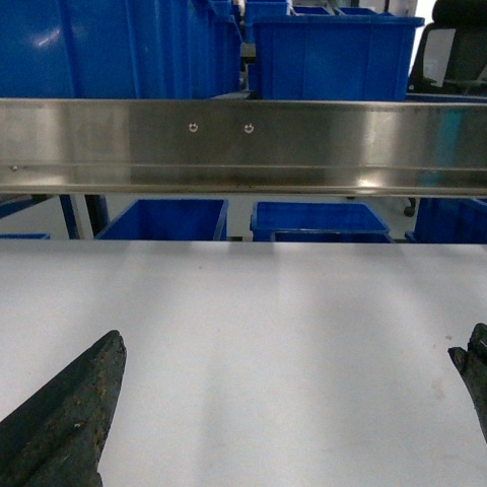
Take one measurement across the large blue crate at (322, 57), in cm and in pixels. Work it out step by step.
Real size ~ 31.8 cm
Endpoints: (257, 57), (410, 57)
Apparent size = 410 - 257 = 153 px
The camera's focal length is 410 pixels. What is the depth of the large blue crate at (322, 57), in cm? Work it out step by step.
Distance from the camera = focal length * real size / apparent size = 410 * 31.8 / 153 = 85.2 cm
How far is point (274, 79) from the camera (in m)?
0.880
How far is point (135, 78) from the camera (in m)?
0.409
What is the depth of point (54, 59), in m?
0.404
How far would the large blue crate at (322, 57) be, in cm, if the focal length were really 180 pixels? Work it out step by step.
Distance from the camera = focal length * real size / apparent size = 180 * 31.8 / 153 = 37.4 cm
